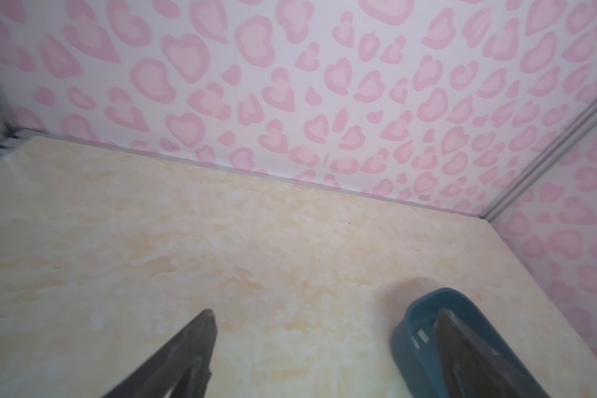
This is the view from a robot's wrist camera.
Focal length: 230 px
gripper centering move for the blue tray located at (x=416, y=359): right 11.9cm; down 22.1cm
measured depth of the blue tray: 29.1cm
